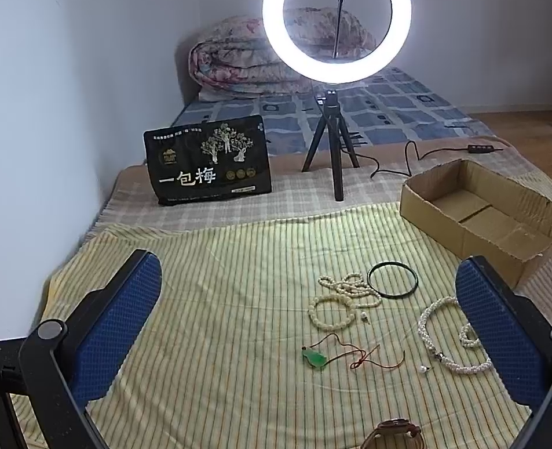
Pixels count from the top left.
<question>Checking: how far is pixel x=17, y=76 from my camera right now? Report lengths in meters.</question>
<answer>I'd say 0.400 meters.</answer>
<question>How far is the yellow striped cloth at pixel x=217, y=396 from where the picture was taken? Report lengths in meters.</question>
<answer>0.358 meters, roughly.</answer>
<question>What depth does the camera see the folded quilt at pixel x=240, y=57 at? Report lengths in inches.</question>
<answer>It's roughly 48.8 inches from the lens.</answer>
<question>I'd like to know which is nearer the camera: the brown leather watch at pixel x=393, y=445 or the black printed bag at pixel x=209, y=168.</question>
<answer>The closer one is the brown leather watch.</answer>
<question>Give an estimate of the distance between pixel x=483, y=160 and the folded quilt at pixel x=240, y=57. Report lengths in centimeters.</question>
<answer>Straight line: 95.0 centimeters.</answer>
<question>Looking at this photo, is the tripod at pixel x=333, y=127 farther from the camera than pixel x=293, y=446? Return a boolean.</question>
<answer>true</answer>
